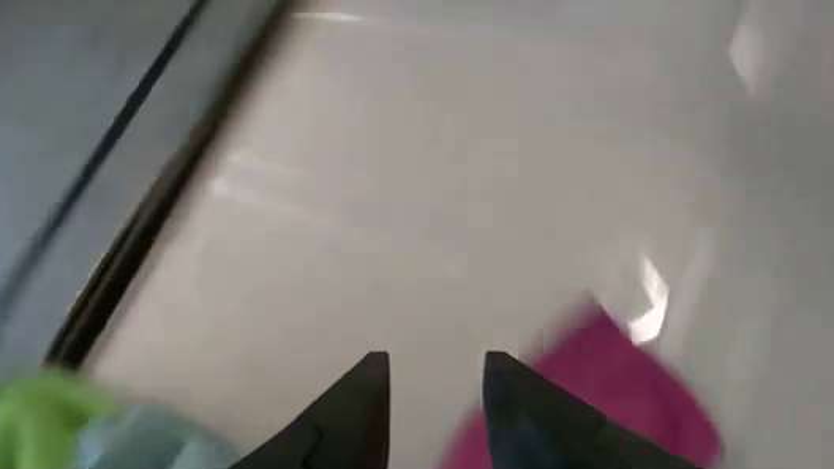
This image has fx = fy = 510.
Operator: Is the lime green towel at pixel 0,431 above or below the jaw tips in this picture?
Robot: below
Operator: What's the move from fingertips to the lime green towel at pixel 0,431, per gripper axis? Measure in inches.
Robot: left 9.4 inches, down 4.8 inches and forward 5.9 inches
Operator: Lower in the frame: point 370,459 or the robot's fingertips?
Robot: point 370,459
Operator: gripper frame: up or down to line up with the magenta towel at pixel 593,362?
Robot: down
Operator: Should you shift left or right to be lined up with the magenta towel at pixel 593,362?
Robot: right
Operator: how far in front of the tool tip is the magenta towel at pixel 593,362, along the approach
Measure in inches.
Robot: around 6.9 inches
